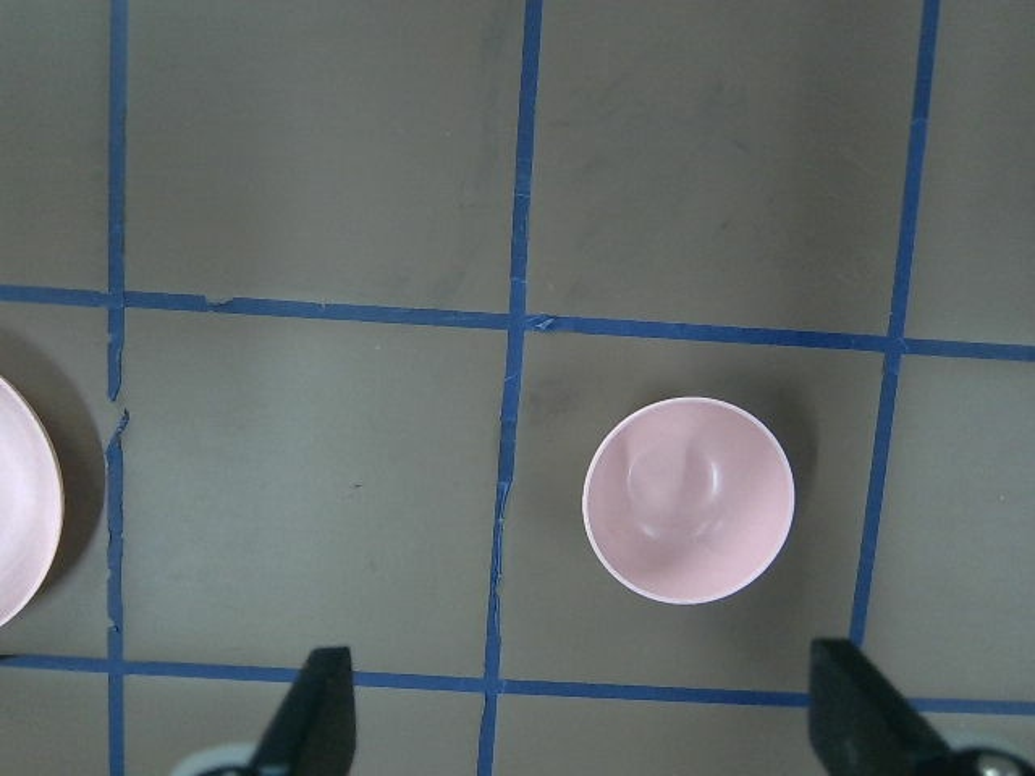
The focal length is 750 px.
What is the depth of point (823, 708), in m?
0.14
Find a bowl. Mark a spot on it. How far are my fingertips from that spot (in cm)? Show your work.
Where the fingertips would meet: pixel (576, 660), depth ≈ 16.0 cm
Bowl: pixel (688, 493), depth ≈ 47.5 cm
Ahead = object depth − fingertip depth = 47.5 − 16.0 = 31.5 cm
Right of the fingertips ≈ 9.4 cm
Down from the fingertips ≈ 0.8 cm
Straight-line distance = √(ahead² + right² + down²) = √(31.5² + 9.4² + 0.8²) = 32.9 cm
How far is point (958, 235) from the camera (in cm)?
45.8
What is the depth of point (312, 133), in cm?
44.4
